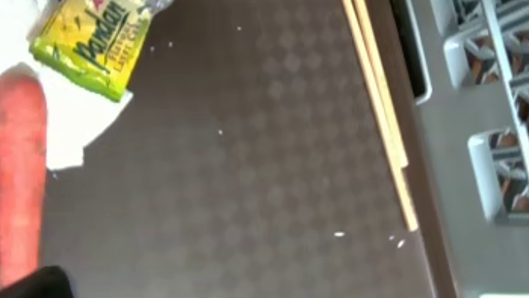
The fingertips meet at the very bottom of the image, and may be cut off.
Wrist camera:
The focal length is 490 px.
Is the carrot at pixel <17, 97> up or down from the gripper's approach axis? down
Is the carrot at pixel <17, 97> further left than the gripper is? Yep
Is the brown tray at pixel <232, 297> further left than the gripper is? Yep
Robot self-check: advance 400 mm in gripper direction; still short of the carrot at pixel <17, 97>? Nope
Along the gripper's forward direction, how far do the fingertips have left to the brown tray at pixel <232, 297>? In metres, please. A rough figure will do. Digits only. 0.16
